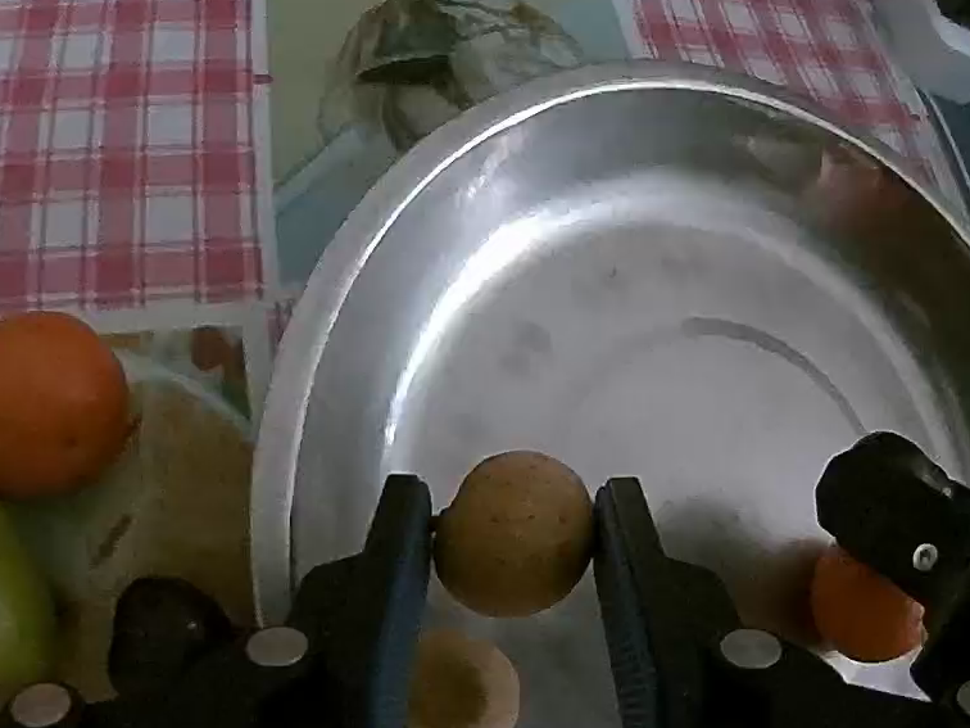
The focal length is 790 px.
If a sheet slid horizontally across the camera's lens and covered the orange at (36, 397) before the round brown fruit at (513, 537), which side did it come in from, right or left?
Answer:
Left.
Suppose a robot drags the wide steel bowl at (663, 275) a little to the left. Relative to the image, is that away from the centre or toward the centre?
Answer:
Toward the centre.
Was the camera aimed too far left to have the orange at (36, 397) centred?
Answer:
No.
If the photo were rotated a quarter turn clockwise, would the wide steel bowl at (663, 275) end up nearer the top or bottom?
Answer:
Bottom.
